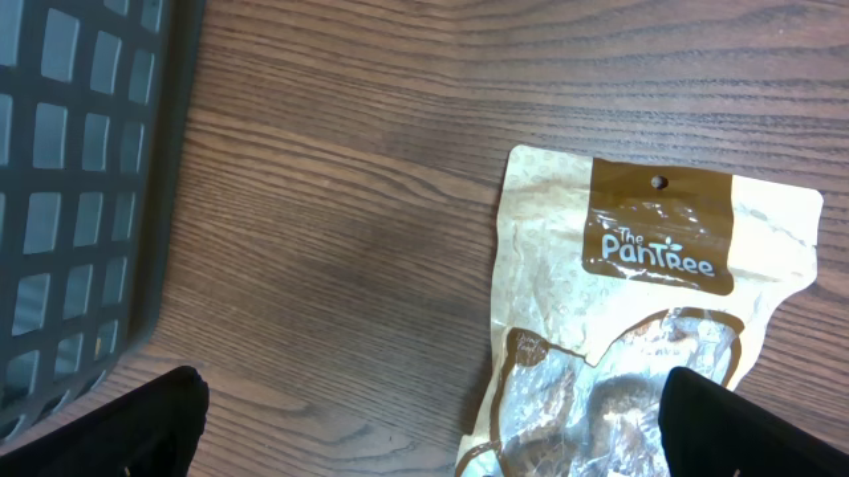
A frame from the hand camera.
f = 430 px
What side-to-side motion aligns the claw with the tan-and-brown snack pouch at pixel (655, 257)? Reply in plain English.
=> 11.2 centimetres to the right or so.
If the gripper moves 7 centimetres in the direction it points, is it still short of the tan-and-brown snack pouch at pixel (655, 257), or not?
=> yes
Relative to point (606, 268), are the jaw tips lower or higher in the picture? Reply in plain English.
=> In the picture, the jaw tips appear lower than point (606, 268).
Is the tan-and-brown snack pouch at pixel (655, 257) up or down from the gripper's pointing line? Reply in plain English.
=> It's down in the gripper's frame.
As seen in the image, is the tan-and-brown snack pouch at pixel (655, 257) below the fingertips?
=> No.
